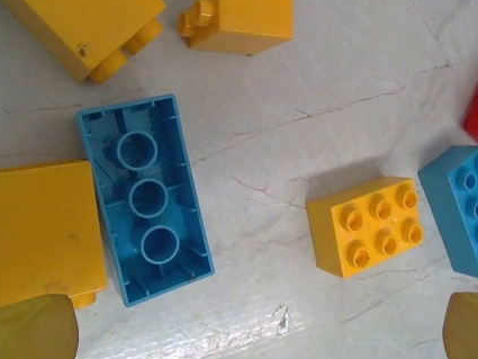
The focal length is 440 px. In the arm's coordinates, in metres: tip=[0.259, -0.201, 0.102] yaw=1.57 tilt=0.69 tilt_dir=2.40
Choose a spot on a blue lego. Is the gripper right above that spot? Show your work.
Blue lego: pixel (143, 199)
Going straight down, the gripper lands at: (166, 262)
Error right in the picture ≈ -0.007 m
Error up in the picture ≈ 0.021 m
Picture right, in the arm's axes = (cos(yaw), sin(yaw)) = (cos(1.57), sin(1.57)) = (0.001, 1.000)
Picture up, in the arm's axes = (-sin(yaw), cos(yaw)) = (-1.000, 0.001)
Move = error right · picture right + error up · picture up = -0.007 · (0.001, 1.000) + 0.021 · (-1.000, 0.001) = (-0.021, -0.007) m
New position = tip + move = (0.259, -0.201) + (-0.021, -0.007) = (0.238, -0.208) m
Length of the move = √((-0.021)² + (-0.007)²) = 0.022 m
Lined up (within 0.02 m)? 0.022 ≥ 0.02, so no
